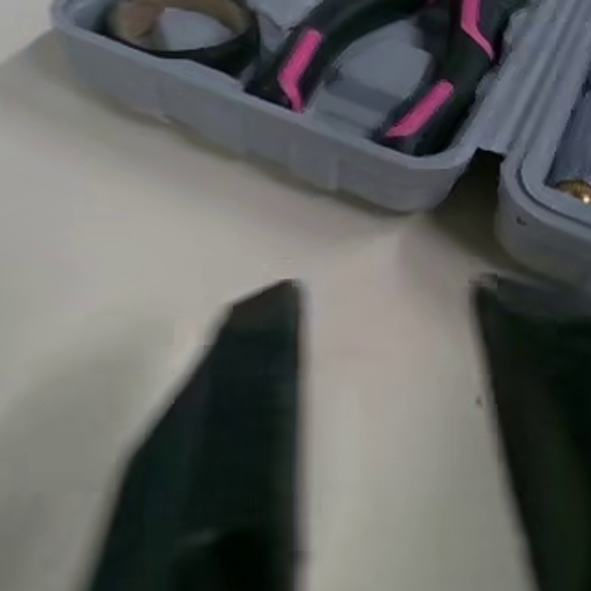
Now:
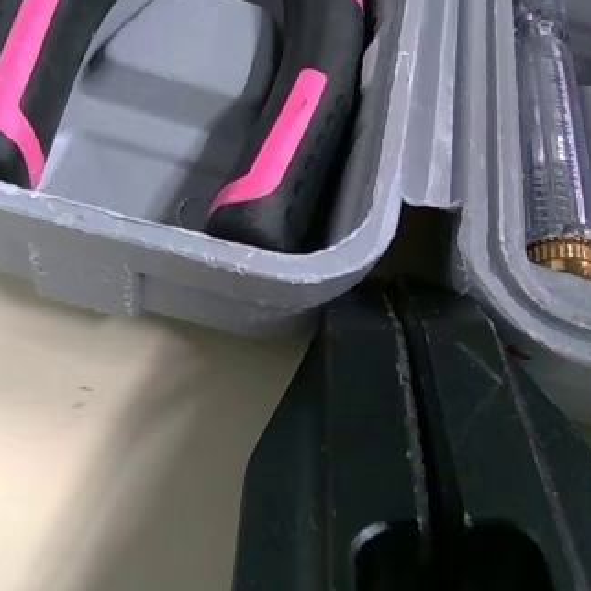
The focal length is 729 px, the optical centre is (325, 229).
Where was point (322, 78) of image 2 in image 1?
[450, 86]
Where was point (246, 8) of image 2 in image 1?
[423, 53]
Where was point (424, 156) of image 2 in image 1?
[497, 128]
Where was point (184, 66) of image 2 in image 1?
[380, 80]
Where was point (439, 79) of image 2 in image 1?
[520, 94]
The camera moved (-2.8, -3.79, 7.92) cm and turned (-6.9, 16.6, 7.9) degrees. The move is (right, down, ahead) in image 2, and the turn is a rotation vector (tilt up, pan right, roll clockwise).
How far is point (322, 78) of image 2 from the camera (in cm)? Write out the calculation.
Same point in image 1: (450, 86)
Lens distortion: small
With the camera's turn undone = (450, 86) rotated by (6.9, -16.6, -7.9) degrees = (210, -9)
Parallax in x = 210 − 322 = -112 px
Pixels from centre = 210 − 325 = -115 px
Depth = (focal length × move right − pixels from centre × move ahead) ÷ parallax = (729 × (-2.8) − (-115) × 7.92) ÷ (-112) = (-2041.2 − (-910.8)) ÷ (-112) = -1130.4 ÷ (-112) = 10.1 cm
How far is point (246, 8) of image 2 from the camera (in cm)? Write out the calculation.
Same point in image 1: (423, 53)
Lens distortion: small
With the camera's turn undone = (423, 53) rotated by (6.9, -16.6, -7.9) degrees = (178, -43)
Parallax in x = 178 − 246 = -68 px
Pixels from centre = 178 − 325 = -147 px
Depth = (focal length × move right − pixels from centre × move ahead) ÷ parallax = (729 × (-2.8) − (-147) × 7.92) ÷ (-68) = (-2041.2 − (-1164.24)) ÷ (-68) = -876.96 ÷ (-68) = 12.9 cm
